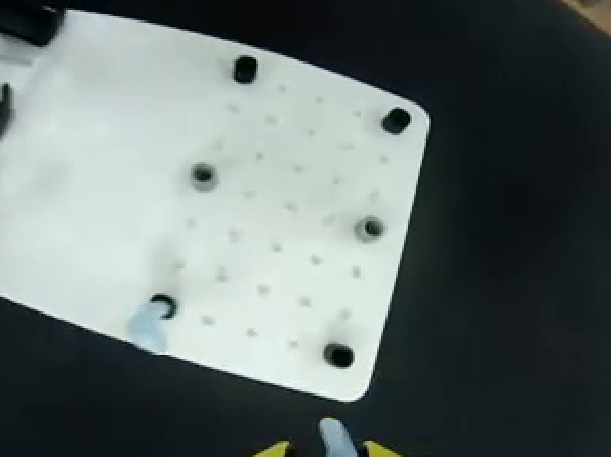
In the real scene, the spot at (571, 349) and the spot at (548, 419) are separated by 0.047 m, point to point.
Along the camera's viewing axis, the spot at (181, 150) is 0.201 m out.
From the camera's viewpoint, the farther of the spot at (13, 363) and the spot at (548, 419) is the spot at (548, 419).
The spot at (571, 349) is at a depth of 0.227 m.
The spot at (351, 80) sits 0.225 m from the camera.
Measured from the camera, the spot at (277, 169) is 0.208 m away.
The depth of the spot at (263, 93) is 0.214 m.
Taking depth into account, the spot at (181, 150) and the spot at (277, 169) are 0.047 m apart.
